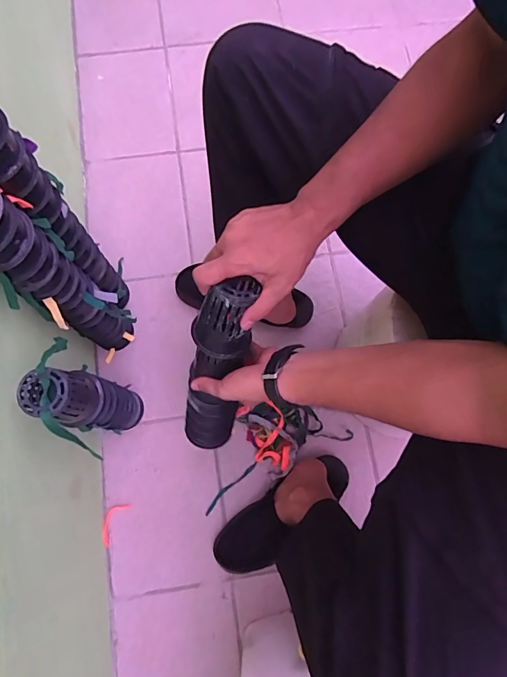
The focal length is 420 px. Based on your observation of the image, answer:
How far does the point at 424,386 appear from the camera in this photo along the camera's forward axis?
0.35 m

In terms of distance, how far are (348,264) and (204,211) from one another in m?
0.33

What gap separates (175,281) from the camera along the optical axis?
876 millimetres

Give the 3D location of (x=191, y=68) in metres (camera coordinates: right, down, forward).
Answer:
(-0.148, -0.643, 0.997)

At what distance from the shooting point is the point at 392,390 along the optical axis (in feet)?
1.24

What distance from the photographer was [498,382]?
30.7 centimetres

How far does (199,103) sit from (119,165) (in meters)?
0.24

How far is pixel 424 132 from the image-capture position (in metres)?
0.38

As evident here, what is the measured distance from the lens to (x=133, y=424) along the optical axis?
2.647 feet

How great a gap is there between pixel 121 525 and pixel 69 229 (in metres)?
0.52

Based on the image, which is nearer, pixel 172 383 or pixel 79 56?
pixel 172 383

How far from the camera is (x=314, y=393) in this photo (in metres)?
0.44

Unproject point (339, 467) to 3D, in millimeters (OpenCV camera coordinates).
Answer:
(154, 231, 750)

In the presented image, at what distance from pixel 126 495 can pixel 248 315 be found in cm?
50.6

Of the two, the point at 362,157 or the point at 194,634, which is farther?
the point at 194,634

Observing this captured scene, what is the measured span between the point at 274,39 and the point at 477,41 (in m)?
0.21

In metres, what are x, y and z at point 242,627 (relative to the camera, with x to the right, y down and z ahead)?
(-0.019, 0.503, 0.728)

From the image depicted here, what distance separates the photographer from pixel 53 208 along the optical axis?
534 millimetres

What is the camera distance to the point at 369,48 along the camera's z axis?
41.76 inches

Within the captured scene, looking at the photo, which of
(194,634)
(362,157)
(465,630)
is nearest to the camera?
(465,630)

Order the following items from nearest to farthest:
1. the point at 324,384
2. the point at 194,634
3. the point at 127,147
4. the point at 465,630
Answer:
1. the point at 465,630
2. the point at 324,384
3. the point at 194,634
4. the point at 127,147

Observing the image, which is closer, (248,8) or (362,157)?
(362,157)

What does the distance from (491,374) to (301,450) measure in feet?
1.73
